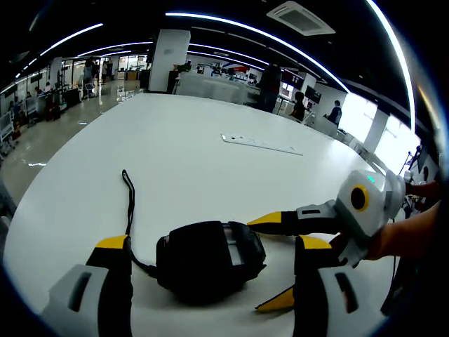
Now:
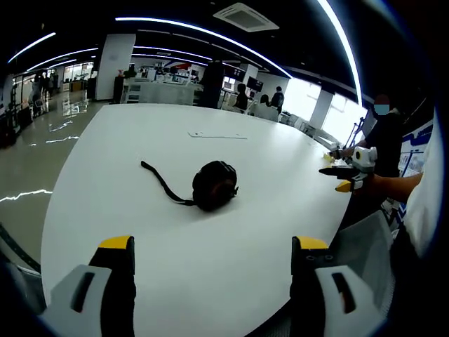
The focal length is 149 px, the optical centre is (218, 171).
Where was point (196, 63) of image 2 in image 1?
[254, 67]
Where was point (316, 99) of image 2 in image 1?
[372, 119]
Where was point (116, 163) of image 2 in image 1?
[97, 166]
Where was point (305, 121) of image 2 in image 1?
[359, 142]
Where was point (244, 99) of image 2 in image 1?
[301, 109]
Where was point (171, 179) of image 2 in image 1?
[151, 212]
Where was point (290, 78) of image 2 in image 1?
[348, 93]
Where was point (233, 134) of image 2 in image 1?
[286, 146]
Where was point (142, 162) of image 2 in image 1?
[124, 172]
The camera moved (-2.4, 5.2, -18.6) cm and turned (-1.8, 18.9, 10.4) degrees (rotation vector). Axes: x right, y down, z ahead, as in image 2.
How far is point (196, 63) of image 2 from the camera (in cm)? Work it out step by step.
In image 1: (254, 67)
Lens distortion: too large to triangulate
Depth ≈ 544.0 cm
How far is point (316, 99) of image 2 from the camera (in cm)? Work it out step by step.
In image 1: (372, 119)
Lens distortion: too large to triangulate
Depth ≈ 450.2 cm
